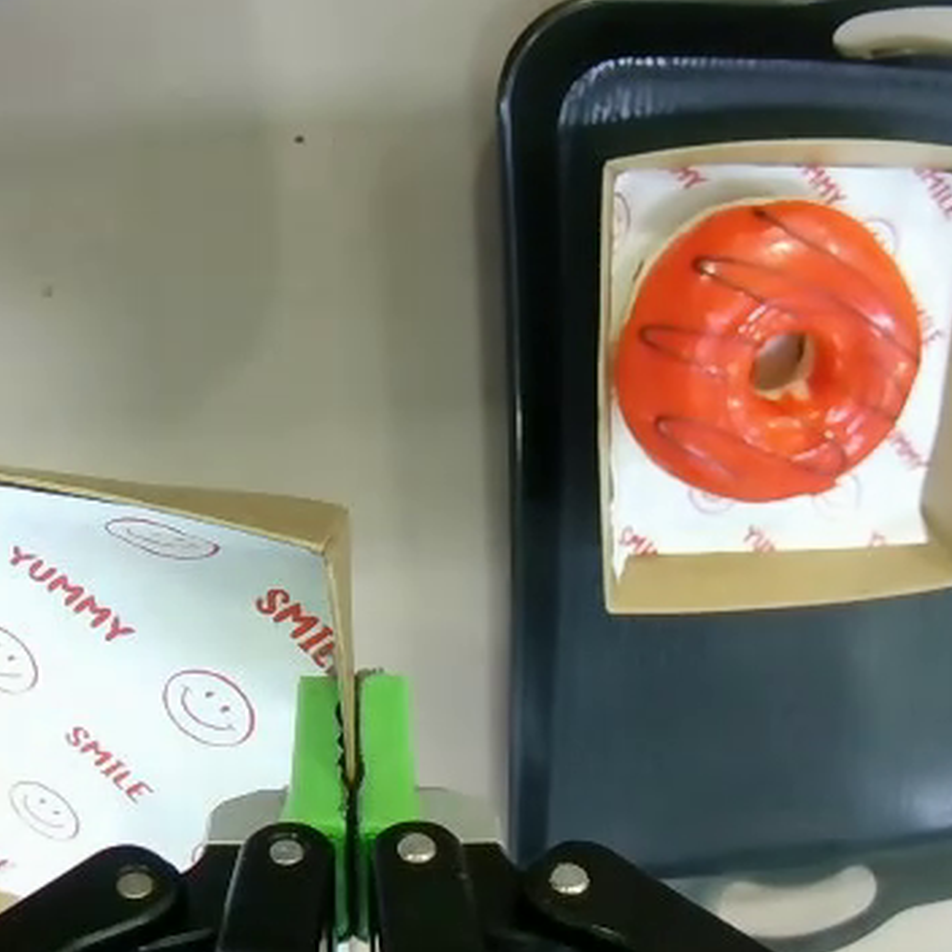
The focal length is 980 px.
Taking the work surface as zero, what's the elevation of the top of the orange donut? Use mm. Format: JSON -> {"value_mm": 47}
